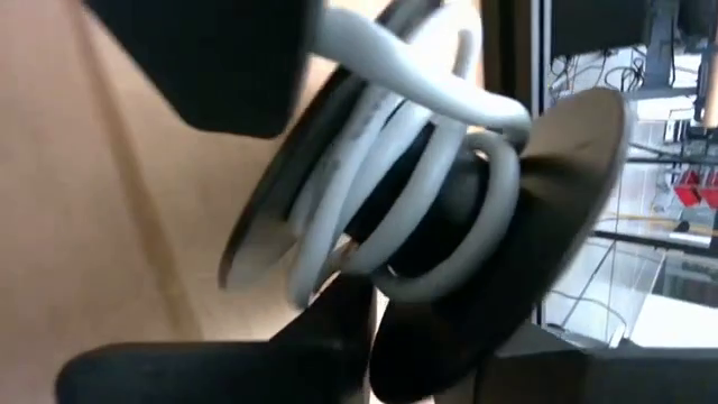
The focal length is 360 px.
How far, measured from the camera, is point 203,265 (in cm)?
8.1

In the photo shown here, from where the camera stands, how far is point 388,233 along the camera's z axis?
0.075m

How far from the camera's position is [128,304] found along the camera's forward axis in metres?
0.070

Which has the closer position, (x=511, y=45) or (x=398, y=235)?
(x=398, y=235)

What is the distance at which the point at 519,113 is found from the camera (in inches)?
2.95

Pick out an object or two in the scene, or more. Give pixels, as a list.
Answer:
- white cord [370, 168]

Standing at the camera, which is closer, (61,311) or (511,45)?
(61,311)

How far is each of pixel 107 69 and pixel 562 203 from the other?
0.084 metres

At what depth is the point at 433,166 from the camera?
0.072m

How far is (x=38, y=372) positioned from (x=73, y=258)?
0.76 inches

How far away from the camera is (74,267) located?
63 mm

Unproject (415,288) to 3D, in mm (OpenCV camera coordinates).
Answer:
(12, 18, 77)

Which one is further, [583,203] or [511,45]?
[511,45]

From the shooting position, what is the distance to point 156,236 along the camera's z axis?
0.072 meters

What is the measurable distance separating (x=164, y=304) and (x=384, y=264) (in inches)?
1.89

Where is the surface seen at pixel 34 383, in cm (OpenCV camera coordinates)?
(-5.5, 3.0, 6.0)

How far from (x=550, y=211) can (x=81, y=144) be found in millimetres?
83

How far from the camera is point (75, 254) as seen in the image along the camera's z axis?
6.2cm
